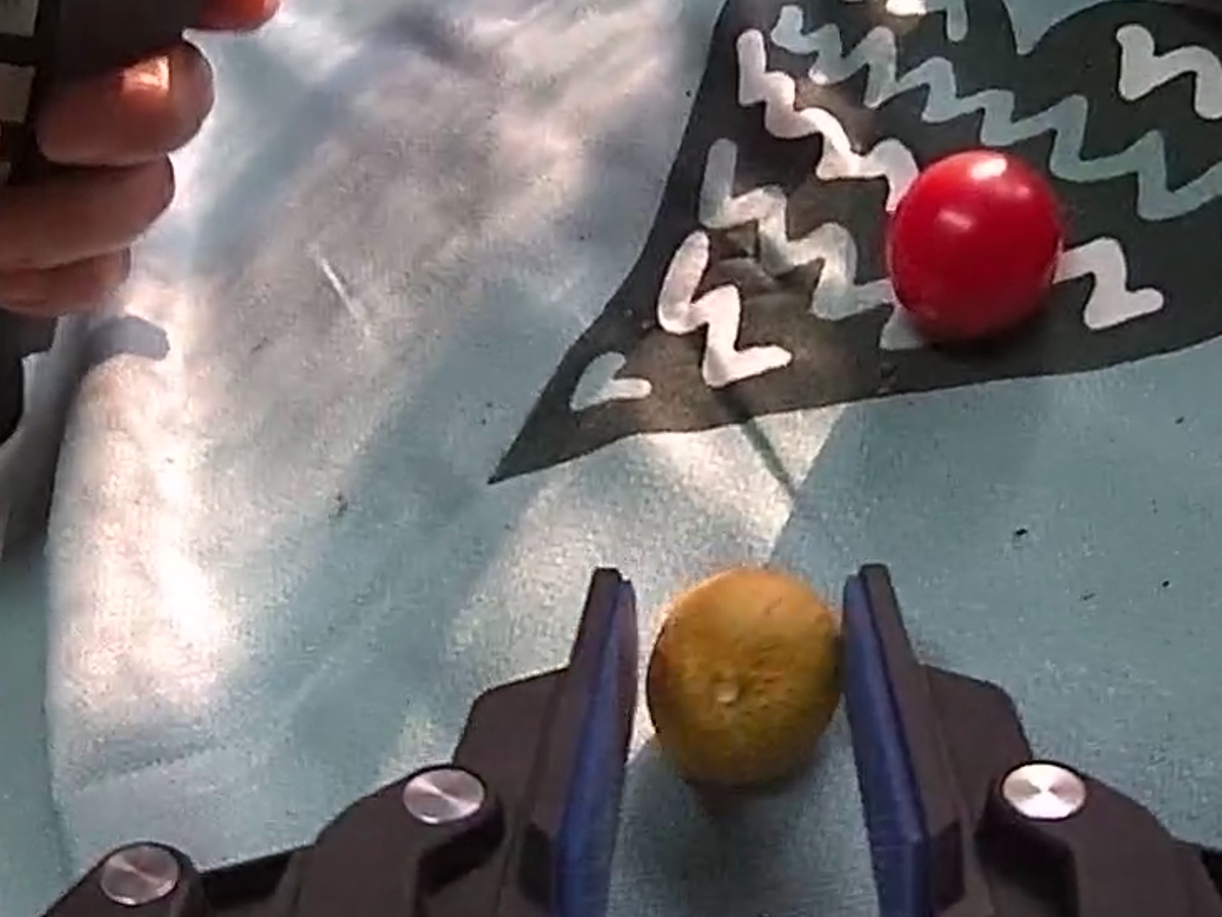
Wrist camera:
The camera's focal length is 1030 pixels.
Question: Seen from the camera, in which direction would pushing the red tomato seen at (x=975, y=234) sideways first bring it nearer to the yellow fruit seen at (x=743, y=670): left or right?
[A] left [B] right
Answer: [A] left

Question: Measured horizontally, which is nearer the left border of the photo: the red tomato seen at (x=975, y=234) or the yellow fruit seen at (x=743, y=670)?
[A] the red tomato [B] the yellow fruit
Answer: [B] the yellow fruit

